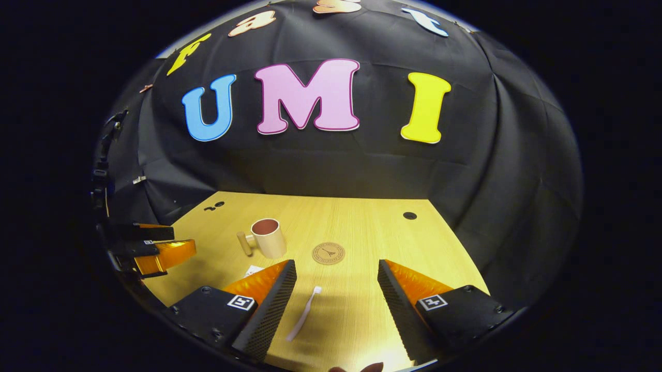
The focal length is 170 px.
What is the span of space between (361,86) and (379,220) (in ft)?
1.739

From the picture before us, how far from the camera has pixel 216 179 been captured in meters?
0.690

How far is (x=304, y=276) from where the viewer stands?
34.6cm

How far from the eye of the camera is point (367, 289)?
303 millimetres

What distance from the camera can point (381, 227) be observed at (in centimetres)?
52.1

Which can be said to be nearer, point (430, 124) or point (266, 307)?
point (266, 307)

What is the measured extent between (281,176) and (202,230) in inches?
16.23

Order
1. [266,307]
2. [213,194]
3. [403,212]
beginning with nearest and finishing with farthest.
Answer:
1. [266,307]
2. [403,212]
3. [213,194]

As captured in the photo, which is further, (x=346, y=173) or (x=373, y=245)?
(x=346, y=173)

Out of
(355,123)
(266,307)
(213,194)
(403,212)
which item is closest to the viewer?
(266,307)

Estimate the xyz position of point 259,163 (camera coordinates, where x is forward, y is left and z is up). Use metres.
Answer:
(0.630, 0.302, 0.127)

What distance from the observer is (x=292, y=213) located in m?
0.606

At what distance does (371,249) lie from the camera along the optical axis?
0.429m

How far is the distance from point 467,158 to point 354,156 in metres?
0.514

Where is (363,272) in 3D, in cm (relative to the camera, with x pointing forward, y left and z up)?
(35.5, -7.4, -22.5)

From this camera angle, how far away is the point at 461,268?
30.3 cm

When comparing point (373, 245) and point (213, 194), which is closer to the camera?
point (373, 245)

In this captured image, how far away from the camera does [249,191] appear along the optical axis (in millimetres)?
739

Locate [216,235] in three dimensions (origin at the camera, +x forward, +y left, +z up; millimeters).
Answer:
(448, 398, -177)

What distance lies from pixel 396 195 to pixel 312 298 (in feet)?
1.900

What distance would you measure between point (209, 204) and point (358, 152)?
0.730 m

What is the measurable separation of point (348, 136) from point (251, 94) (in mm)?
400

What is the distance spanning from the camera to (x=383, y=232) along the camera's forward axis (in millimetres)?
494
